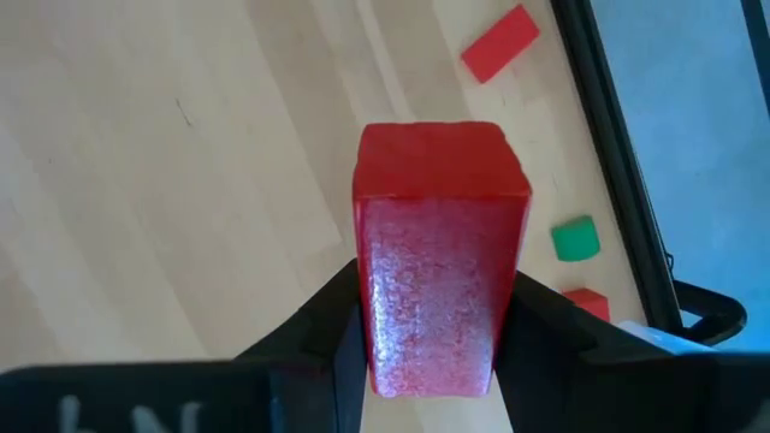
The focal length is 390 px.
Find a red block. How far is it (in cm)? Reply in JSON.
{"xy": [439, 251], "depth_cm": 7.2}
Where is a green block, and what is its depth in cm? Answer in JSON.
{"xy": [575, 238], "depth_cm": 34.2}
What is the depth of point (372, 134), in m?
0.083
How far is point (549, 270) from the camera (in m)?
0.360
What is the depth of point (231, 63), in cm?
30.2
